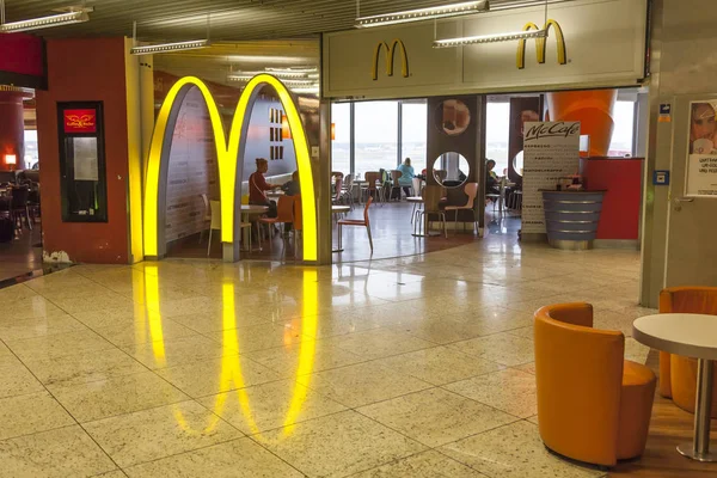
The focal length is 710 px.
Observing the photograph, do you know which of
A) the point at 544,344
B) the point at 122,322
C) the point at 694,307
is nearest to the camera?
the point at 544,344

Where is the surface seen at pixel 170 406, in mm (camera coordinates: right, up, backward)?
(-1117, -997, -4199)

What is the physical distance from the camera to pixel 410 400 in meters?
4.31

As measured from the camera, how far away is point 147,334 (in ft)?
19.3

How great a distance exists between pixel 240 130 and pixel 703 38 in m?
5.51

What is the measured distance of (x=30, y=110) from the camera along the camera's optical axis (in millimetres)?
24125

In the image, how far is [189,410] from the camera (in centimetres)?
414

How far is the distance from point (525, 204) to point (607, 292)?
13.7 ft

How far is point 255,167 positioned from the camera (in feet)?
45.6

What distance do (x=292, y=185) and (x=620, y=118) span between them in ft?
43.8

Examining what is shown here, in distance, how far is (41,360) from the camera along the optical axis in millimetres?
5145

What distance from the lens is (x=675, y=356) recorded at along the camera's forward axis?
4145 mm

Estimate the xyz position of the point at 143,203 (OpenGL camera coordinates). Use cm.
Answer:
(-293, 48, -966)

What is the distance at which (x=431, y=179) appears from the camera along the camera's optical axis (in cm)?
1323

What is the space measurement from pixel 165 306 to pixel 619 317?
4.29m

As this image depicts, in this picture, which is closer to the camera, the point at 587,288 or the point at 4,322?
the point at 4,322

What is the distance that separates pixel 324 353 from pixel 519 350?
58.3 inches

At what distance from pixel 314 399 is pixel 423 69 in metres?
5.02

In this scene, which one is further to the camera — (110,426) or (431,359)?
(431,359)

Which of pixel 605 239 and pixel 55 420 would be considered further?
pixel 605 239

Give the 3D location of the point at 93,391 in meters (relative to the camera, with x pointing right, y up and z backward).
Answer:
(-1.68, -0.96, -4.48)

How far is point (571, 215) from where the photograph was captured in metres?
10.8

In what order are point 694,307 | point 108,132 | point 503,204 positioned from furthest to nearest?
point 503,204 > point 108,132 > point 694,307
